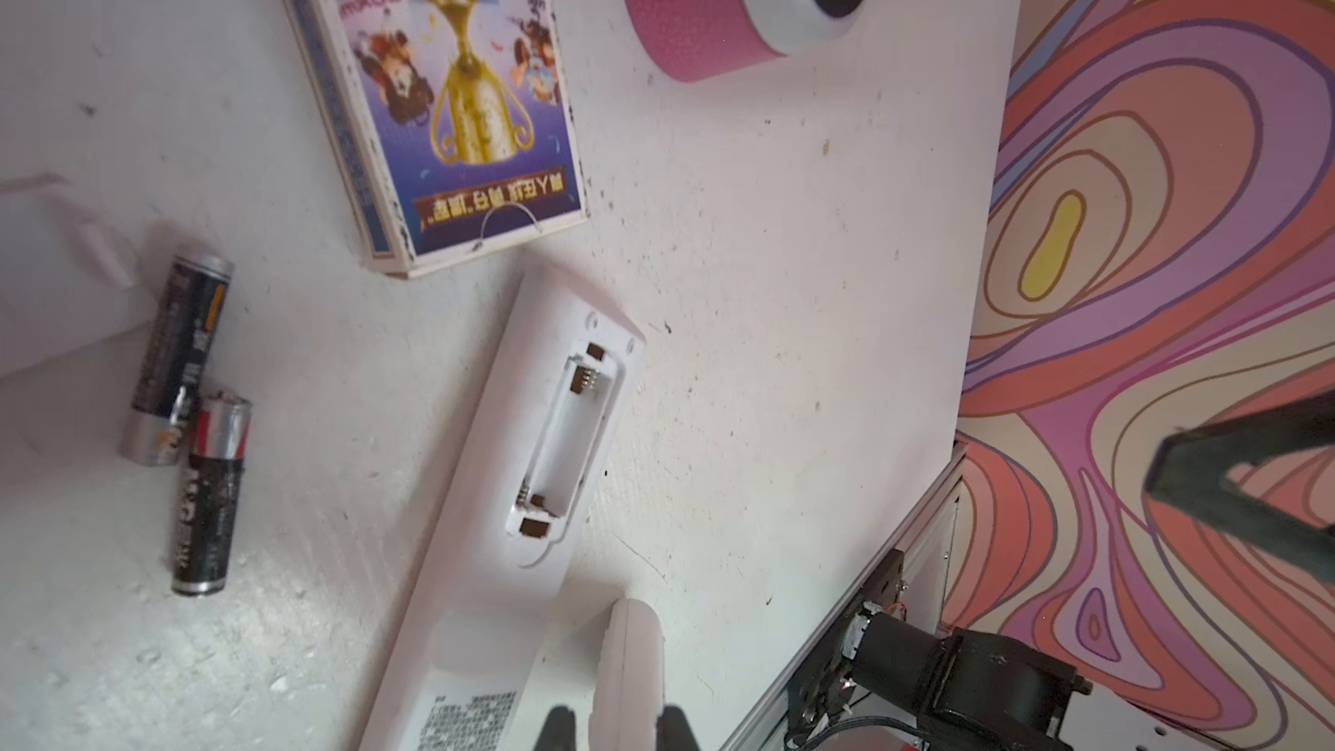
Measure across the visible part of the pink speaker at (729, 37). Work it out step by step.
True size ~ 6.2 cm
Edges: (639, 37), (836, 37)
Size in pixels = 836 - 639 = 197 px
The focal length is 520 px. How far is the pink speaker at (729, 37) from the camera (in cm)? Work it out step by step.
Depth = focal length * true size / size in pixels = 520 * 6.2 / 197 = 16.4 cm
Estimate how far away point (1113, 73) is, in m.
0.43
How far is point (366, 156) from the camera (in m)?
0.11
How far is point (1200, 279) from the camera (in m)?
0.44
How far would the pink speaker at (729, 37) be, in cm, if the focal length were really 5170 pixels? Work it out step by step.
Depth = focal length * true size / size in pixels = 5170 * 6.2 / 197 = 162.7 cm
